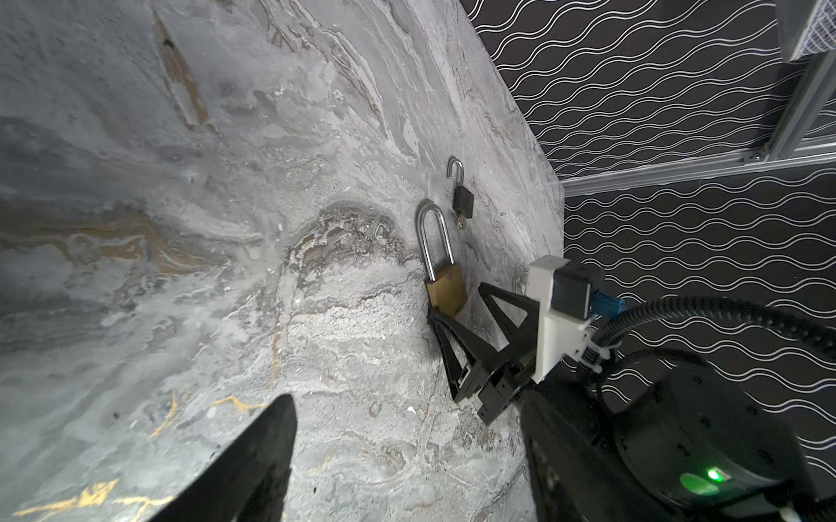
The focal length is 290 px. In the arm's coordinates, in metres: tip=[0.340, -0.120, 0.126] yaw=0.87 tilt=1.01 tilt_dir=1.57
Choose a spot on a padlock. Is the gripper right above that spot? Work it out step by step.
Padlock: at (445, 285)
Going straight down, the gripper lands at: (250, 355)
Offset right in the image ≈ 0.193 m
Offset up in the image ≈ 0.035 m
Image right, in the arm's axes = (cos(yaw), sin(yaw)) = (cos(0.87), sin(0.87)) = (0.645, 0.764)
Image up, in the arm's axes = (-sin(yaw), cos(yaw)) = (-0.764, 0.645)
Move = offset right × image right + offset up × image up = 0.193 × (0.645, 0.764) + 0.035 × (-0.764, 0.645) = (0.098, 0.170) m
Goal = tip + move = (0.340, -0.120) + (0.098, 0.170) = (0.438, 0.050) m
Length of the move = √(0.098² + 0.170²) = 0.196 m
Lined up (within 0.02 m)? 0.196 ≥ 0.02, so no
